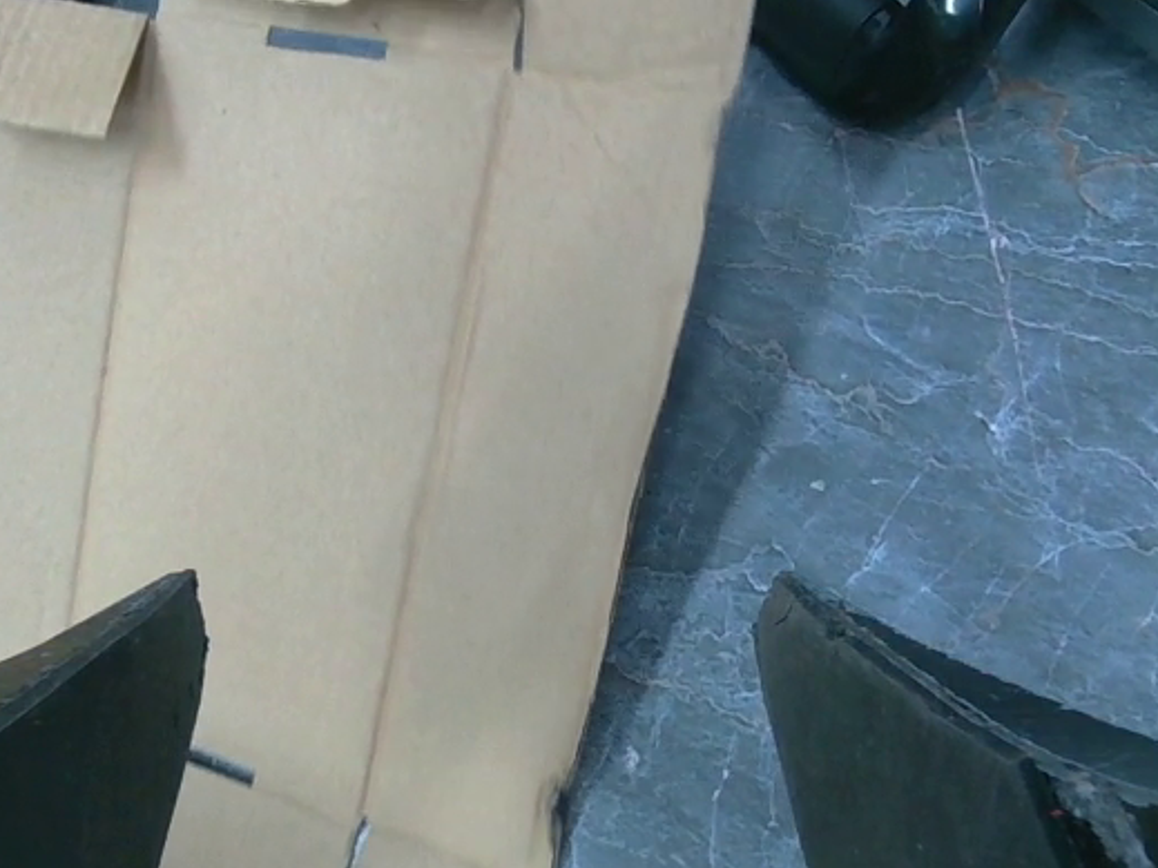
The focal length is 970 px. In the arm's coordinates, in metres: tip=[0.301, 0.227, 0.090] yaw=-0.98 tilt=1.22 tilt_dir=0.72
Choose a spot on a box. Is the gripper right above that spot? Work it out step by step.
Box: at (213, 311)
Spot straight below the gripper: (580, 647)
Offset right in the image ≈ -0.082 m
Offset up in the image ≈ 0.082 m
Image right, in the arm's axes = (cos(yaw), sin(yaw)) = (cos(-0.98), sin(-0.98)) = (0.557, -0.830)
Image up, in the arm's axes = (-sin(yaw), cos(yaw)) = (0.830, 0.557)
Move = offset right × image right + offset up × image up = -0.082 × (0.557, -0.830) + 0.082 × (0.830, 0.557) = (0.022, 0.114) m
Goal = tip + move = (0.301, 0.227) + (0.022, 0.114) = (0.323, 0.341) m
Length of the move = √(0.022² + 0.114²) = 0.116 m
Lined up (within 0.02 m)? 0.116 ≥ 0.02, so no
